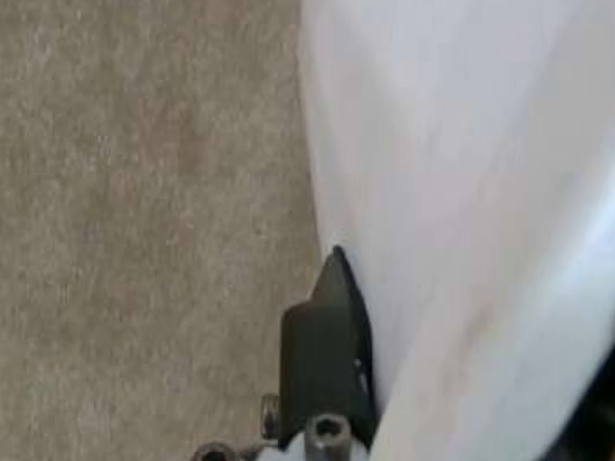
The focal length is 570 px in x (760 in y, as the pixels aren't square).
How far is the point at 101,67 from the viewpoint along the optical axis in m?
0.38

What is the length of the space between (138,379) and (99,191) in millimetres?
98

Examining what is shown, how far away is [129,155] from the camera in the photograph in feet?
1.27

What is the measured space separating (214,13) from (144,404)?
0.712 ft

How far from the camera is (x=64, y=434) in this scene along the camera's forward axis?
0.36 m

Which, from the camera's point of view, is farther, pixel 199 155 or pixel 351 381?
pixel 199 155

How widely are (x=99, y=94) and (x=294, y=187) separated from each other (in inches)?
6.15

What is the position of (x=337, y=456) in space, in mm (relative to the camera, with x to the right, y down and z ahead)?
(5, 29, 95)

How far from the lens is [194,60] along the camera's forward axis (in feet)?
1.36

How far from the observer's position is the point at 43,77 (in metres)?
0.36

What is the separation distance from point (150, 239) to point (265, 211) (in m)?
0.09

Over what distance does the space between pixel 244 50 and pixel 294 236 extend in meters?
0.11

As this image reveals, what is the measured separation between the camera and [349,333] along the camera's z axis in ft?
0.38

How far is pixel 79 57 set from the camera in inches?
14.67

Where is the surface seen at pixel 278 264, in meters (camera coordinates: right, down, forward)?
(-0.023, 0.020, 0.449)

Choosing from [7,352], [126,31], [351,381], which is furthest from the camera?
[126,31]

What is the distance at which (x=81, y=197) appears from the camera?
36.9cm

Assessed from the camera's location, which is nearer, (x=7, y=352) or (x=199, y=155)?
(x=7, y=352)

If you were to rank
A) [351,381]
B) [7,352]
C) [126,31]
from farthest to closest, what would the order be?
[126,31]
[7,352]
[351,381]

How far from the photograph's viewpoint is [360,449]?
98mm

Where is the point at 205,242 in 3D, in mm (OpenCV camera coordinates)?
(-74, 7, 415)

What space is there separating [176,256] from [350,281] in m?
0.29
